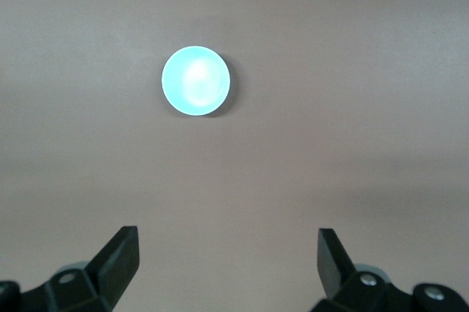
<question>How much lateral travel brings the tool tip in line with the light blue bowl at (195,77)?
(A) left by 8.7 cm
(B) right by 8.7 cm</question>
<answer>(A) left by 8.7 cm</answer>
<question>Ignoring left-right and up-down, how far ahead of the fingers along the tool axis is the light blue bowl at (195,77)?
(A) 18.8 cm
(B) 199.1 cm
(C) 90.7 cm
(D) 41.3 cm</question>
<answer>(D) 41.3 cm</answer>
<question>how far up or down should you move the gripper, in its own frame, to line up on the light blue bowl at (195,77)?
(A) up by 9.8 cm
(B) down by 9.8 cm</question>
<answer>(A) up by 9.8 cm</answer>
